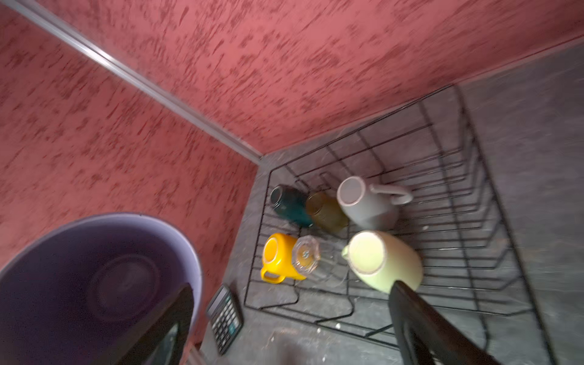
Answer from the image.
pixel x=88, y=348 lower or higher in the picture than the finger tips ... Lower
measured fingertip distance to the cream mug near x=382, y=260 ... 8.7 inches
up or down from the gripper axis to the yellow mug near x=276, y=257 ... Down
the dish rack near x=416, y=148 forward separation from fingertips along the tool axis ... 14.0 inches
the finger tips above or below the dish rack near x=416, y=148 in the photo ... Below
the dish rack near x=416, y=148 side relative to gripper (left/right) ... Right
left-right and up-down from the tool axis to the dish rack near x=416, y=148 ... 10.6 inches to the right and 2.1 inches down
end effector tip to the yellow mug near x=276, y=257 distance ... 13.4 inches
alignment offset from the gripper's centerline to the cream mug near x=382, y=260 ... 4.8 inches to the right and 4.9 inches down
